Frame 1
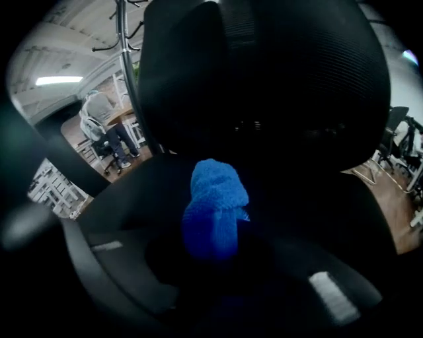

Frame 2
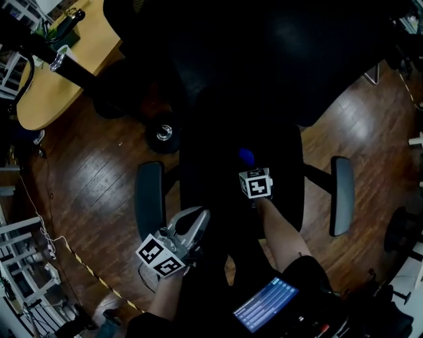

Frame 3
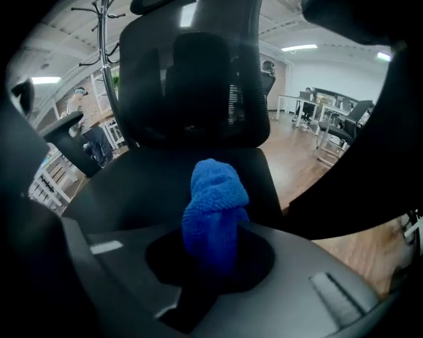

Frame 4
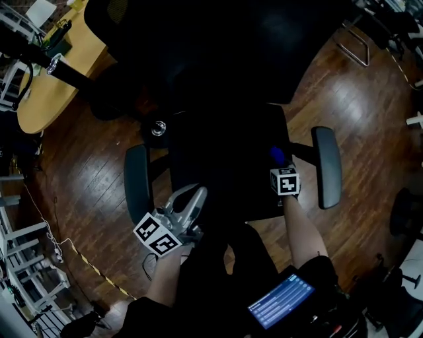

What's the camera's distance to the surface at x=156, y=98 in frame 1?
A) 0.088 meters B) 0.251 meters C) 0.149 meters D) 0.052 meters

C

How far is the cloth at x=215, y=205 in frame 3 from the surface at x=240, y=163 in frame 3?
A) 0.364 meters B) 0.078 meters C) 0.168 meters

C

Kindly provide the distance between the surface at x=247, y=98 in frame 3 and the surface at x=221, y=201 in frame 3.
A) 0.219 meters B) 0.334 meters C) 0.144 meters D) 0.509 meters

A

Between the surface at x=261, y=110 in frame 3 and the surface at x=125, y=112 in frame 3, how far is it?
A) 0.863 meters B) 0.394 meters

B

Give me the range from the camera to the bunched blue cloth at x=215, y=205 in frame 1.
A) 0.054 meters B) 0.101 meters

A

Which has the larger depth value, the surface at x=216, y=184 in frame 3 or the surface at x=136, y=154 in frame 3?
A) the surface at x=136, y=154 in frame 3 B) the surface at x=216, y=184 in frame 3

A

